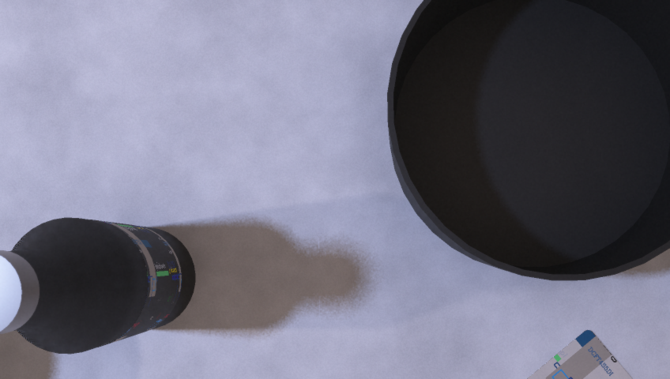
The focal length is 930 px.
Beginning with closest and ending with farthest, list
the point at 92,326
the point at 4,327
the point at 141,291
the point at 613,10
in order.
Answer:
the point at 4,327 → the point at 92,326 → the point at 141,291 → the point at 613,10

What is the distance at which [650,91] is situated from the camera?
53.9cm

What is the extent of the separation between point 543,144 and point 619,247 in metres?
0.08

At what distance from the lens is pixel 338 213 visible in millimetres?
546

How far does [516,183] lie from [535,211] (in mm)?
19

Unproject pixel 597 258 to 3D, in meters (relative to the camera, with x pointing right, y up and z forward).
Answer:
(0.142, -0.037, 0.505)

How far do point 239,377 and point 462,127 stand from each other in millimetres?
195

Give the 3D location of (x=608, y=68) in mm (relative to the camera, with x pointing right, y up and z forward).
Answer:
(159, 70, 541)

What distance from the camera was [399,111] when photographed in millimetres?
545

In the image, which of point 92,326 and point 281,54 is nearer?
point 92,326

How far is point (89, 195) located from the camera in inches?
21.78

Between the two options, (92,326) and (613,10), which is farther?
(613,10)

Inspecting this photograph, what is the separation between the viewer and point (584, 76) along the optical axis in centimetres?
54.1

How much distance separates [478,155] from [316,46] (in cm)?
11.6

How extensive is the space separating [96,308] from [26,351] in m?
0.19

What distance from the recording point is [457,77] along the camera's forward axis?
54.5 cm

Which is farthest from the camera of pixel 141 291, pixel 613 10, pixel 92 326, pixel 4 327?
pixel 613 10

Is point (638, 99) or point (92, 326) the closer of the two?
point (92, 326)

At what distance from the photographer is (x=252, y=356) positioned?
0.54m

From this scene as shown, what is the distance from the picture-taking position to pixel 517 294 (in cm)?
53.8

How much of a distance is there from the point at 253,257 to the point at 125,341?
3.54 inches

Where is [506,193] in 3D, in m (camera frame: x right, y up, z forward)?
(0.099, -0.002, 0.539)

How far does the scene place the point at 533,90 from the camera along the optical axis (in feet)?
1.78
